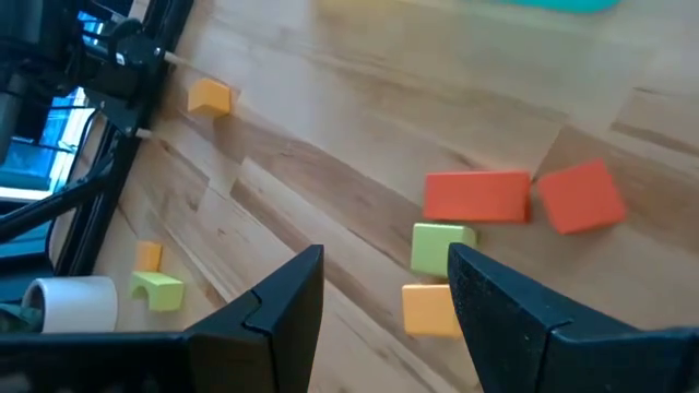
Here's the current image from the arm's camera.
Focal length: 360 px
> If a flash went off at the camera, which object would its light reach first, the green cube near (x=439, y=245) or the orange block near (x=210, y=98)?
the green cube
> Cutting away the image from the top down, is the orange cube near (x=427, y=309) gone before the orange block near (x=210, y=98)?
no
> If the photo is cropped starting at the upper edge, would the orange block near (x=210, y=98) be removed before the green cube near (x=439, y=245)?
yes
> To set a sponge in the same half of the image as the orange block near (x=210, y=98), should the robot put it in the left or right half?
left
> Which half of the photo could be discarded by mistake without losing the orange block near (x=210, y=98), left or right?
right
